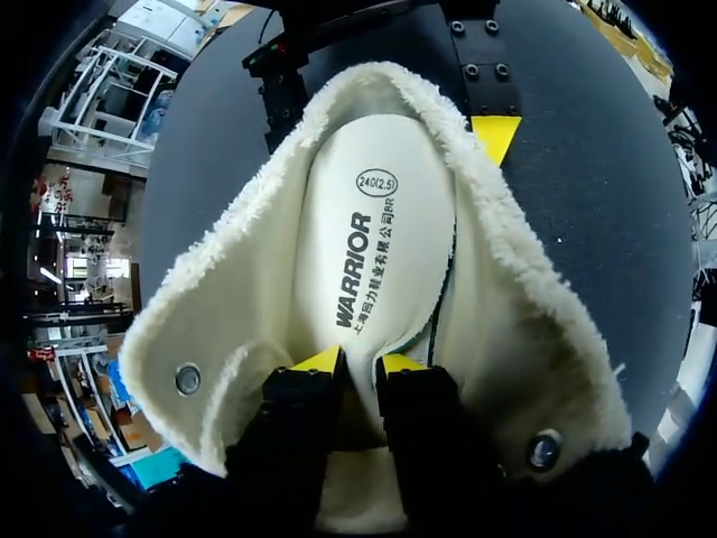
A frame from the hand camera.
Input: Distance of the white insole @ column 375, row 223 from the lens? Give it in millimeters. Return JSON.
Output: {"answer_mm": 93}
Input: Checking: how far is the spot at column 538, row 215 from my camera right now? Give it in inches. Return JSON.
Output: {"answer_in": 3.4}
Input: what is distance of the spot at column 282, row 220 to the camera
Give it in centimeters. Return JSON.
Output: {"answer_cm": 9.0}
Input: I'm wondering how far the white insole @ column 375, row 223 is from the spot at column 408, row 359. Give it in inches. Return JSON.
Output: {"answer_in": 2.2}
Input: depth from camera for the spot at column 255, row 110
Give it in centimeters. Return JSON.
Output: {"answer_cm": 15.8}
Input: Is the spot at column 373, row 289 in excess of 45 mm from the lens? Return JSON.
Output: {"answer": true}
